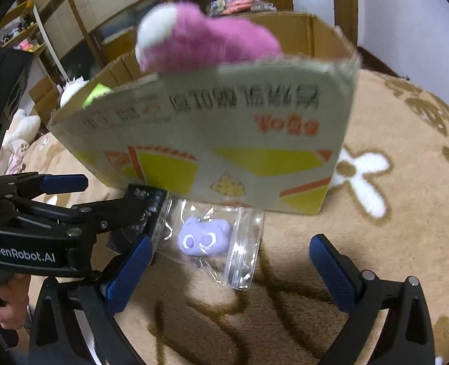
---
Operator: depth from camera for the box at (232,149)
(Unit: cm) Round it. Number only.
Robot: 9
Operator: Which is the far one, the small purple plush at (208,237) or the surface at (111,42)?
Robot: surface at (111,42)
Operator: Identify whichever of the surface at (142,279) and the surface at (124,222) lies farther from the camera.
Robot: surface at (142,279)
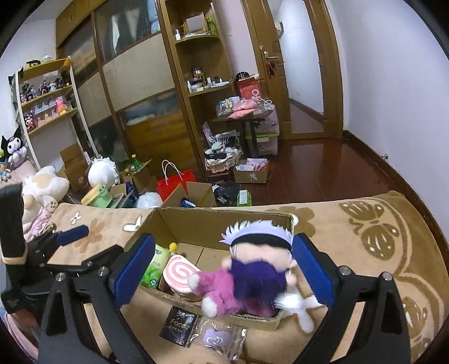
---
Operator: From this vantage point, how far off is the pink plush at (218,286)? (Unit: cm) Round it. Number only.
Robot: 15
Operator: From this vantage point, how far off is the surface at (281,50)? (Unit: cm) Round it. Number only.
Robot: 127
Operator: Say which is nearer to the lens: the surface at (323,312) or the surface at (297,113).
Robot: surface at (323,312)
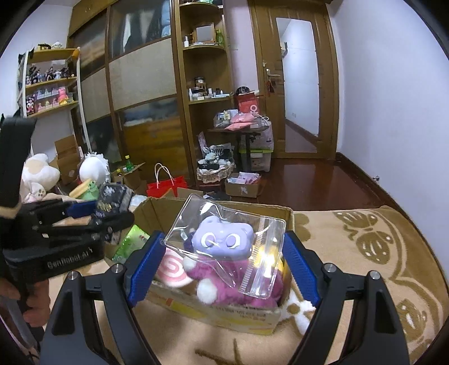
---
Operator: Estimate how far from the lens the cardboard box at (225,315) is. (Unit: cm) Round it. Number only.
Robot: 14
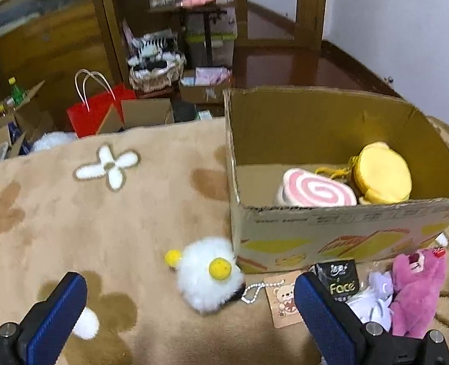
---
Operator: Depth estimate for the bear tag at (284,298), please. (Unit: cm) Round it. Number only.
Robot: 21
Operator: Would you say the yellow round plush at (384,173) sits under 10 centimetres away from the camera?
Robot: No
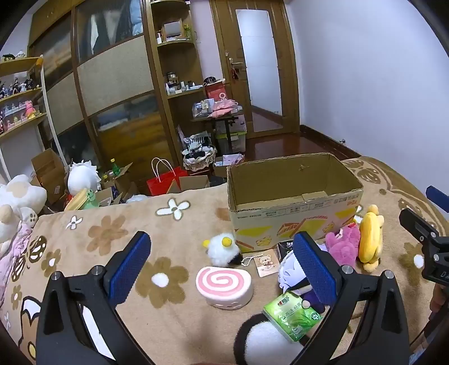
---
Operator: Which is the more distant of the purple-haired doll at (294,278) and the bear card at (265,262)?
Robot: bear card
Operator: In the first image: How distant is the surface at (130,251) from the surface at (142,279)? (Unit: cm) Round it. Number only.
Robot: 6
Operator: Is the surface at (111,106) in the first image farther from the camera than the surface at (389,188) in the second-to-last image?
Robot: No
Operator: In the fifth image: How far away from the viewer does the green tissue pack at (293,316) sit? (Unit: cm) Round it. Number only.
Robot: 16
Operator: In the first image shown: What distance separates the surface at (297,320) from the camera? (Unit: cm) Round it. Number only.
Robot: 9
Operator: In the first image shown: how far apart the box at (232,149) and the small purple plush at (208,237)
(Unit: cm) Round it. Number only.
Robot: 7
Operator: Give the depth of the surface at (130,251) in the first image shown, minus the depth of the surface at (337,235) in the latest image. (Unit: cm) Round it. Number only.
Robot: -16
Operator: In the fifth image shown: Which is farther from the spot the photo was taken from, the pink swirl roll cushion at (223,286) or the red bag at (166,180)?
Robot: red bag
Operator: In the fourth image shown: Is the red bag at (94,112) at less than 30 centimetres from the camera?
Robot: No
